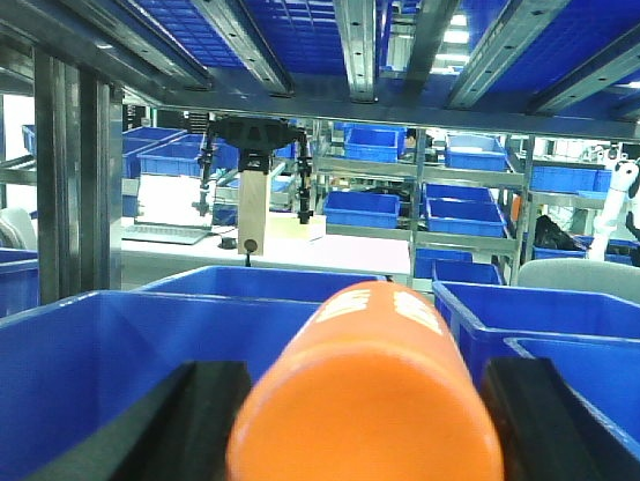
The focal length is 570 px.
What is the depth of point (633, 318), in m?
0.95
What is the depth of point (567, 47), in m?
0.70
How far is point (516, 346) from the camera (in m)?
0.60
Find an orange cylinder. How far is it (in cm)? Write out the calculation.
Location: (370, 420)
Edge pixels: (240, 408), (485, 408)
Span in the image = 485 - 240 = 245 px
Physical span ≈ 4.2 cm
Distance = focal length × physical span / span in the image = 570 × 4.2 / 245 = 9.8 cm
